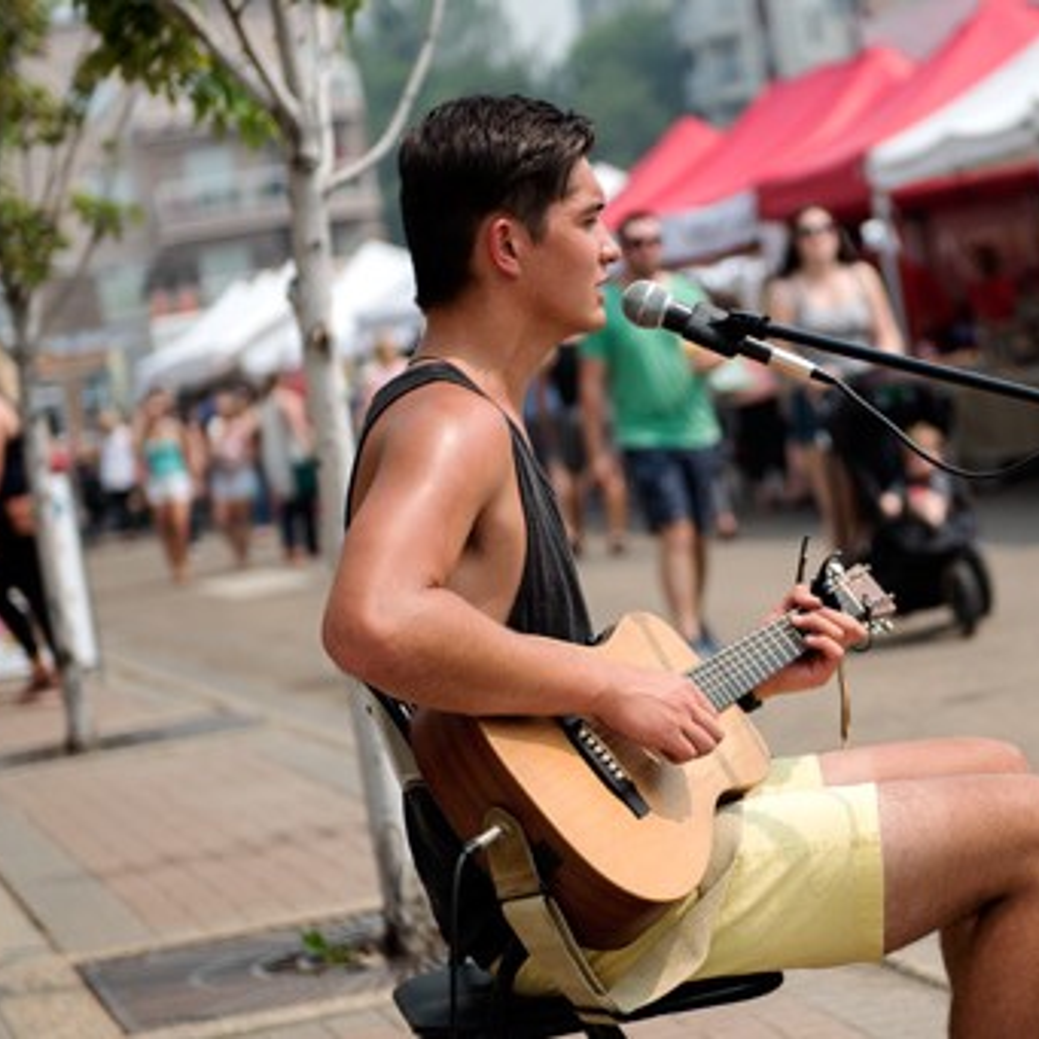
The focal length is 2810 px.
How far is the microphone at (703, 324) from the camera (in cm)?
385.7
